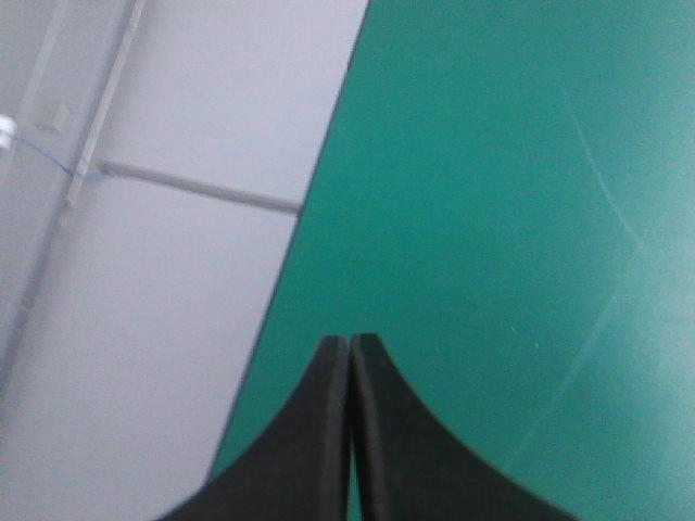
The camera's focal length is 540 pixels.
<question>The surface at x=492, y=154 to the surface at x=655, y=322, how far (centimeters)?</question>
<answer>11.1 cm</answer>
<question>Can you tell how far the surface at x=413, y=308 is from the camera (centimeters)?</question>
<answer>28.9 cm</answer>
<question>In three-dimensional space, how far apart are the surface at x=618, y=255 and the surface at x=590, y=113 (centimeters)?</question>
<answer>7.3 cm</answer>
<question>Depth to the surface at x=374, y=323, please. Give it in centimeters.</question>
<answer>29.7 cm</answer>
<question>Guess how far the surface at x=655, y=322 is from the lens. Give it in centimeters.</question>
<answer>24.0 cm</answer>
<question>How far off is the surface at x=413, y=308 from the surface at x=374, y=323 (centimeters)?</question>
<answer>2.4 cm</answer>
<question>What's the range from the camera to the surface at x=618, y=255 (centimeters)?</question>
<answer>25.1 cm</answer>
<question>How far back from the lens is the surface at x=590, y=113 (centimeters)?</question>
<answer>26.9 cm</answer>
